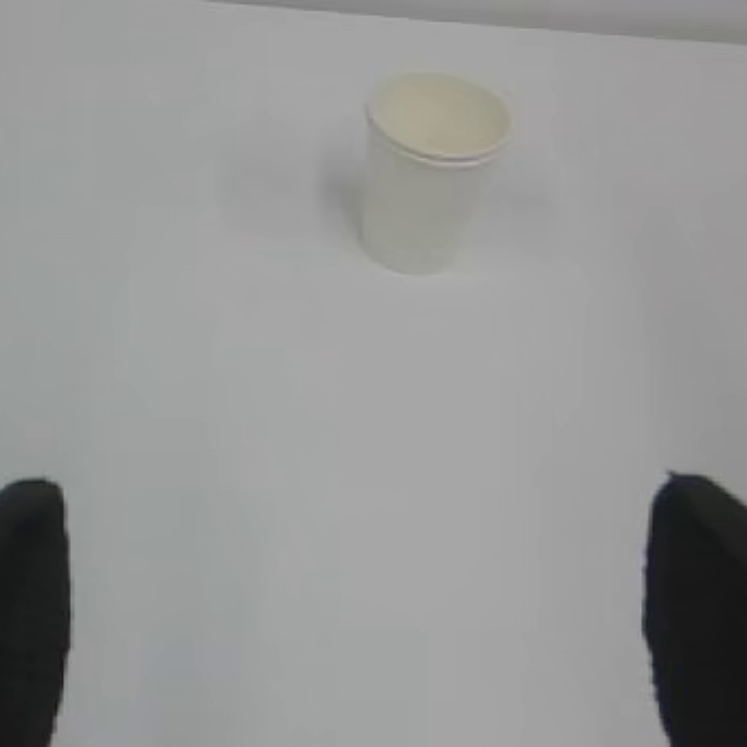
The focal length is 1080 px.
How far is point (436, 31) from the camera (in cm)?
74.7
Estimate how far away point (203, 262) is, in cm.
55.1
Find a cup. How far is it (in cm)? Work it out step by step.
Location: (438, 126)
Endpoints: (375, 259), (455, 78)
Apparent span = √((455 - 375)² + (259 - 78)²) = 198 px
Physical span ≈ 10.2 cm
Distance from the camera = focal length · physical span / apparent span = 1080 · 10.2 / 198 = 55.6 cm
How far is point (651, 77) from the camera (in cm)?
73.7
